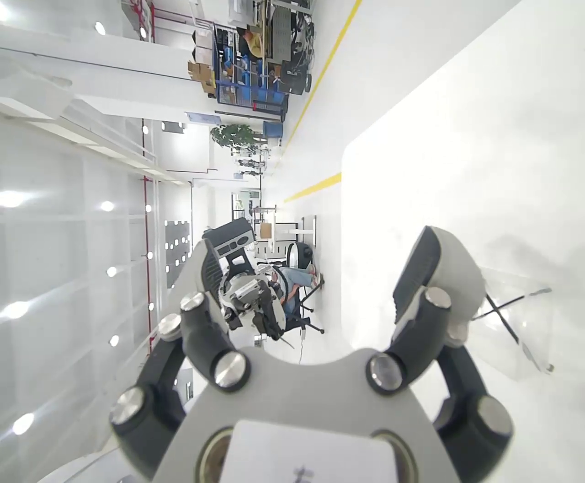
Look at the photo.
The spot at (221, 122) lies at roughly 5.121 m from the camera.
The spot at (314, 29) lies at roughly 3.038 m from the camera.
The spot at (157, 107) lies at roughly 4.431 m from the camera.
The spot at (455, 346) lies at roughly 0.071 m from the camera.
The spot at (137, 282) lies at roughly 5.908 m from the camera.
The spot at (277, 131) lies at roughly 5.387 m from the camera.
